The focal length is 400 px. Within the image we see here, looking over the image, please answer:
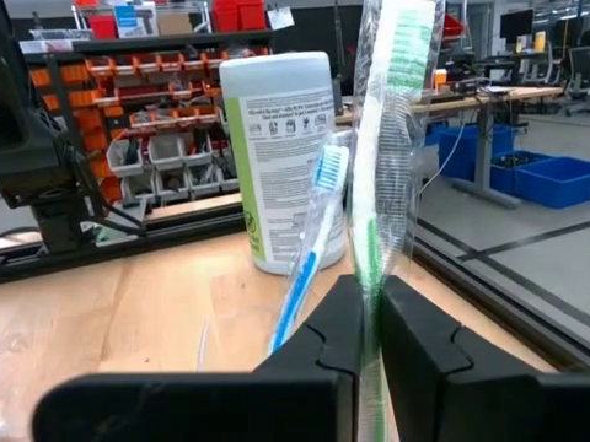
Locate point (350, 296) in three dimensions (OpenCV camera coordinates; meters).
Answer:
(0.013, 0.017, 0.088)

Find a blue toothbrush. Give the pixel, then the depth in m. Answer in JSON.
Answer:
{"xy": [310, 240], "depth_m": 0.227}

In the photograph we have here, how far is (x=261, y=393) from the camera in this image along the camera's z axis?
3.5cm

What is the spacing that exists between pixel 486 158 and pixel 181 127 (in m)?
2.109

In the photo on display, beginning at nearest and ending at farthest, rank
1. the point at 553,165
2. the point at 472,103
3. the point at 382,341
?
the point at 382,341
the point at 472,103
the point at 553,165

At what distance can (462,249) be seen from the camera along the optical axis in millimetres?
2164

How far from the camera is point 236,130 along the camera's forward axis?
0.378 metres

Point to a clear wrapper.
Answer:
(391, 135)

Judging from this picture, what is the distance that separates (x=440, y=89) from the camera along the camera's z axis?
2.506 m

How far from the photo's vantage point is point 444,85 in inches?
102.31

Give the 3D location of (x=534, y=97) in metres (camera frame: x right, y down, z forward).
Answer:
(1.470, -0.761, 2.315)

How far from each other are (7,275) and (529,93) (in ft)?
8.755

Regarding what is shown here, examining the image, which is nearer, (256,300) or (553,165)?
(256,300)

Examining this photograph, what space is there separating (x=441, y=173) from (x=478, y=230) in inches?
41.80

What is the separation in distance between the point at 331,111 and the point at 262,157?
82mm

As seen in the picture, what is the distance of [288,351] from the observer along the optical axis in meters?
0.064

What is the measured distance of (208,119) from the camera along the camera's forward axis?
202.2 centimetres

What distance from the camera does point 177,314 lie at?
376 millimetres

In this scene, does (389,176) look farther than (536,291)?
No
